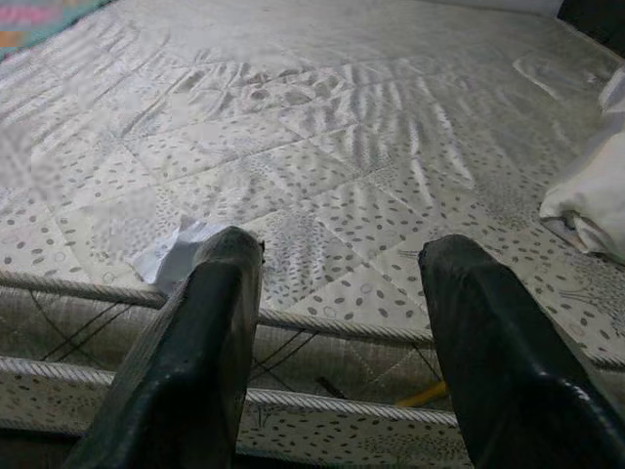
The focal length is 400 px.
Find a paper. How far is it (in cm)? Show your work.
Location: (174, 253)
Edges: (146, 282), (196, 220)
Size in pixels = sqrt((196 - 146)**2 + (282 - 220)**2) = 80 px
Physical size ~ 5.8 cm
Distance = focal length * physical size / size in pixels = 400 * 5.8 / 80 = 29.0 cm
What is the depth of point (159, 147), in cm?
46.1
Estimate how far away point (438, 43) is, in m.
0.922
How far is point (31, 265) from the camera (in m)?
0.318
